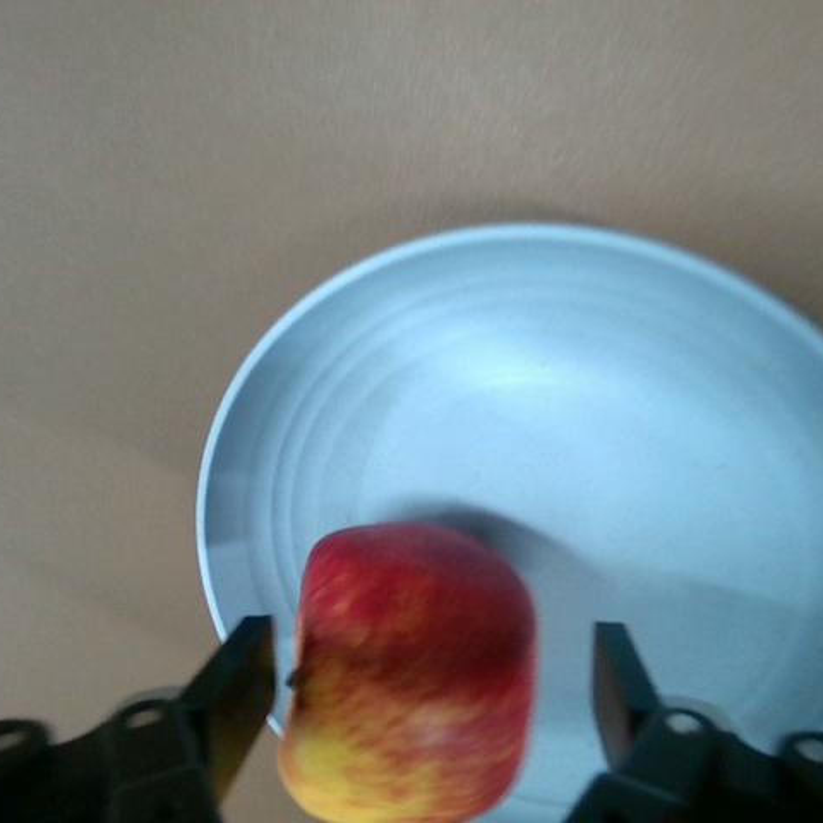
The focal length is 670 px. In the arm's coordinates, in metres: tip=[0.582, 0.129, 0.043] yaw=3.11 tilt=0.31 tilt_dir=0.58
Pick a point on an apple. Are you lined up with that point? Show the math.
Apple: pixel (407, 727)
Going straight down, the gripper lands at: (433, 669)
Error right in the picture ≈ 0.003 m
Error up in the picture ≈ 0.004 m
Picture right, in the arm's axes = (cos(yaw), sin(yaw)) = (cos(3.11), sin(3.11)) = (-1.000, 0.032)
Picture up, in the arm's axes = (-sin(yaw), cos(yaw)) = (-0.032, -1.000)
Move = error right × picture right + error up × picture up = 0.003 × (-1.000, 0.032) + 0.004 × (-0.032, -1.000) = (-0.003, -0.004) m
Target = tip + move = (0.582, 0.129) + (-0.003, -0.004) = (0.579, 0.125) m
Distance to move = √((-0.003)² + (-0.004)²) = 0.005 m
Lined up (within 0.02 m)? 0.005 < 0.02, so yes
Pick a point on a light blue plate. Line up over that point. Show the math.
Light blue plate: pixel (590, 398)
Going straight down, the gripper lands at: (433, 669)
Error right in the picture ≈ 0.034 m
Error up in the picture ≈ 0.062 m
Picture right, in the arm's axes = (cos(yaw), sin(yaw)) = (cos(3.11), sin(3.11)) = (-1.000, 0.032)
Picture up, in the arm's axes = (-sin(yaw), cos(yaw)) = (-0.032, -1.000)
Move = error right × picture right + error up × picture up = 0.034 × (-1.000, 0.032) + 0.062 × (-0.032, -1.000) = (-0.036, -0.061) m
Target = tip + move = (0.582, 0.129) + (-0.036, -0.061) = (0.546, 0.068) m
Distance to move = √((-0.036)² + (-0.061)²) = 0.071 m
Lined up before the move (within 0.02 m)? 0.071 ≥ 0.02, so no
